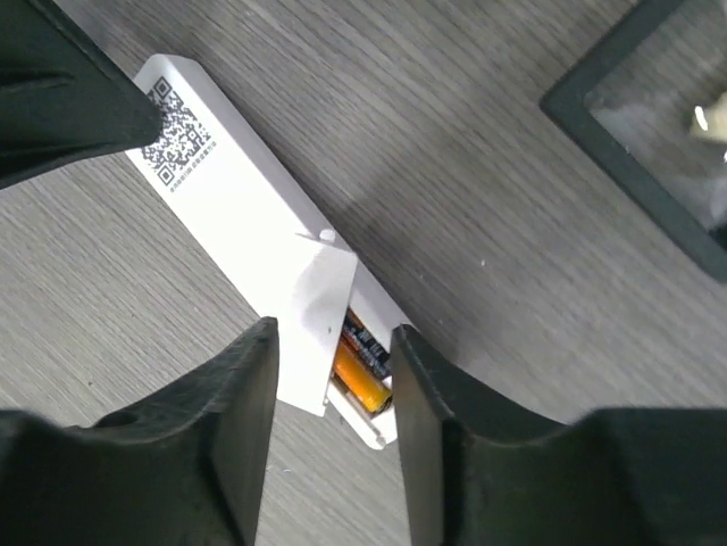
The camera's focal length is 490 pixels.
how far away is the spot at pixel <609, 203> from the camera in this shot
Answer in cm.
15.1 cm
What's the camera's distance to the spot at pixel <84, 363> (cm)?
22.7 cm
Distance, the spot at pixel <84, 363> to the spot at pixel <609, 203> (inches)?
9.0 in
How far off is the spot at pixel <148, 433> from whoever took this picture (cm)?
6.2 cm
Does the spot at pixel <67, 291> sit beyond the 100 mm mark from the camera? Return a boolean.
true
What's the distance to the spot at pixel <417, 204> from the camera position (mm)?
165 mm
